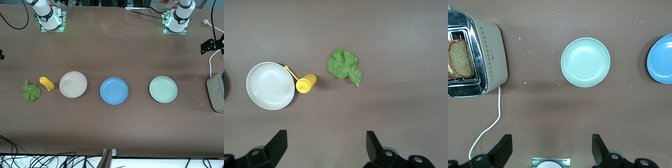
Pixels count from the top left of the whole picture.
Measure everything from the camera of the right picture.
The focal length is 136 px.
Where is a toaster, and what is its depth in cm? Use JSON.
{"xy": [492, 56], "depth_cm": 44.6}
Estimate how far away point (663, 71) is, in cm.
56.0
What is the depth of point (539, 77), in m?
0.59
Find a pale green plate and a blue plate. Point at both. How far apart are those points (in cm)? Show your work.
Pale green plate: pixel (585, 62), depth ≈ 56.1 cm
Blue plate: pixel (661, 59), depth ≈ 54.9 cm
Offset across the image ≈ 31.0 cm
Depth offset = 56.1 - 54.9 = 1.2 cm
Total distance = √(offset across the image² + depth offset²) = √(31.0² + 1.2²) = 31.0 cm
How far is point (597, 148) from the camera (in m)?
0.13
